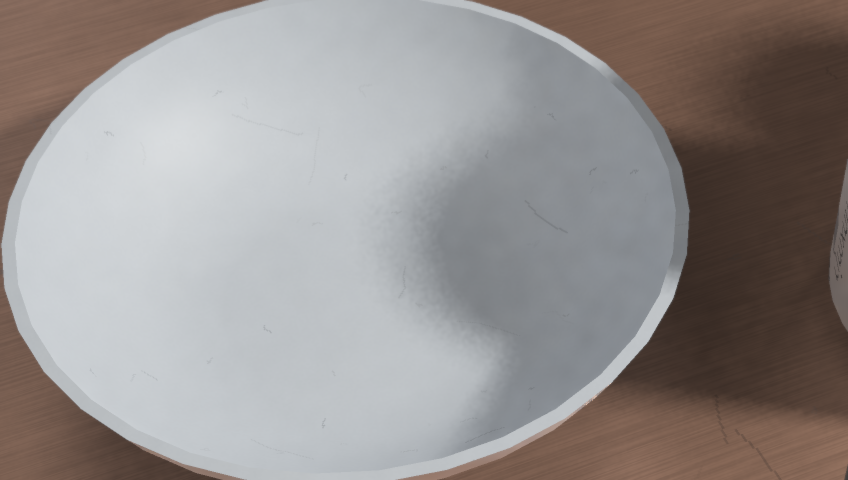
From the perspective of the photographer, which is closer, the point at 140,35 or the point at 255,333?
the point at 255,333

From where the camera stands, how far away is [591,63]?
440 millimetres

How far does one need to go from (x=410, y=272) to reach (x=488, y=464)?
0.189ft

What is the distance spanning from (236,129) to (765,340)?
142 mm

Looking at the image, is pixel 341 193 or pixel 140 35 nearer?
pixel 341 193

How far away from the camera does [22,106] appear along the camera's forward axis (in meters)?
0.491

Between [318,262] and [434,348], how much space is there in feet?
0.131

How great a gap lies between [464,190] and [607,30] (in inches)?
3.08

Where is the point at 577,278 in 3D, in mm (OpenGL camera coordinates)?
(36, -9, -426)

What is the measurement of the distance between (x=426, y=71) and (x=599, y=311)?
0.286 feet

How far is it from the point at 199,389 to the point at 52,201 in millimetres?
57

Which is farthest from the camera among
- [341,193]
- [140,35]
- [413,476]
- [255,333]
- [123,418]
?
[140,35]

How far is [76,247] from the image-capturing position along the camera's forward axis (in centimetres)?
42.6

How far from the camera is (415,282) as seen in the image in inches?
17.17

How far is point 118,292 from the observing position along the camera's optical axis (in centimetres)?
42.7

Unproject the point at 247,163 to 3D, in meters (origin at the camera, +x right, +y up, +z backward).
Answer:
(-0.045, 0.019, -0.459)

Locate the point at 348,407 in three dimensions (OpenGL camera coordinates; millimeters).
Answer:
(-17, -38, -411)

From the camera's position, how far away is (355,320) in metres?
0.429

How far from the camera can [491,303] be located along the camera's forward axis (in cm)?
43.1

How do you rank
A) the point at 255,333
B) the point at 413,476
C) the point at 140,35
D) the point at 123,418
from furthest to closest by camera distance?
the point at 140,35, the point at 255,333, the point at 123,418, the point at 413,476

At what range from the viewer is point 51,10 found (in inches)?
20.42

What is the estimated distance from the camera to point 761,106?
0.480 m

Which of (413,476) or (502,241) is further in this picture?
(502,241)
